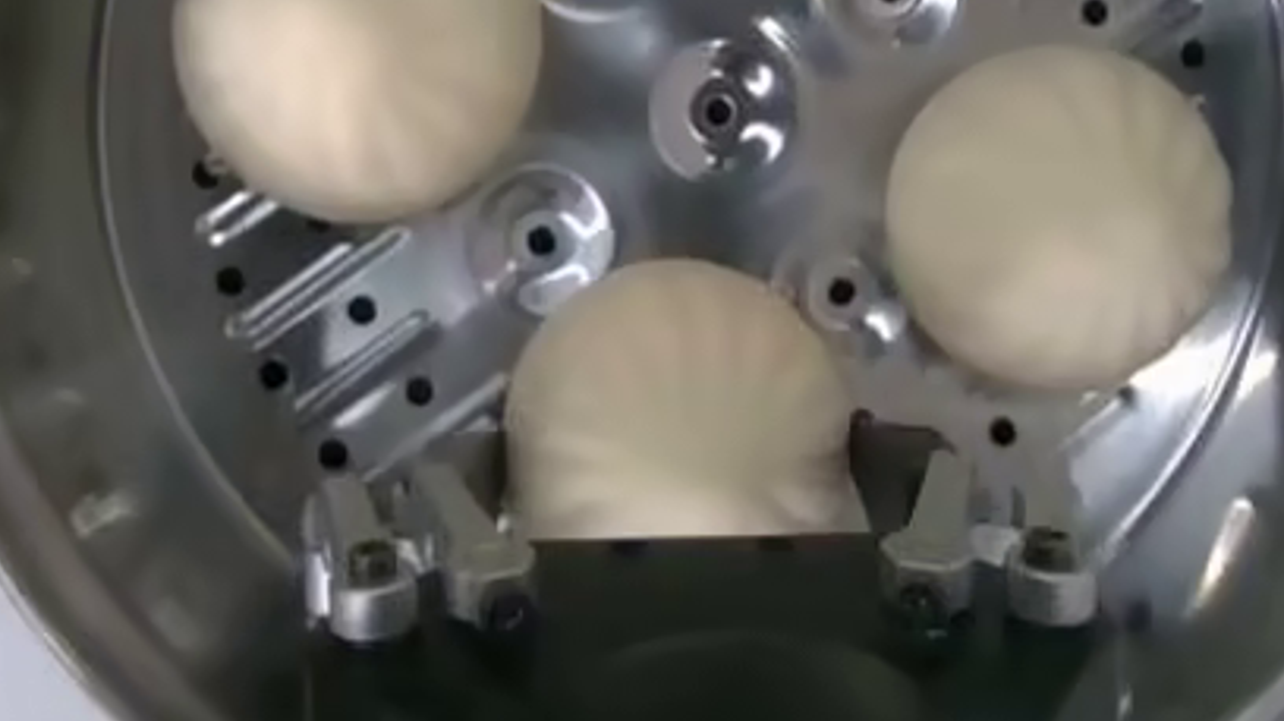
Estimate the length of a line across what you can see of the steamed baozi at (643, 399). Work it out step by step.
True size ≈ 7.7 cm
Edges: (507, 404), (847, 392)
Size in the image = √((847 - 507)² + (404 - 392)²) = 340 px
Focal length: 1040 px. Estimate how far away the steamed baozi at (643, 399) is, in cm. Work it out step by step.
Depth = focal length · true size / size in the image = 1040 · 7.7 / 340 = 23.6 cm
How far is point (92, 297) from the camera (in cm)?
22.1
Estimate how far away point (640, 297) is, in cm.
23.6
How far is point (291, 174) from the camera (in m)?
0.203
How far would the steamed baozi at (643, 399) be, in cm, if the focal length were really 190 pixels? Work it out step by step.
Depth = focal length · true size / size in the image = 190 · 7.7 / 340 = 4.3 cm
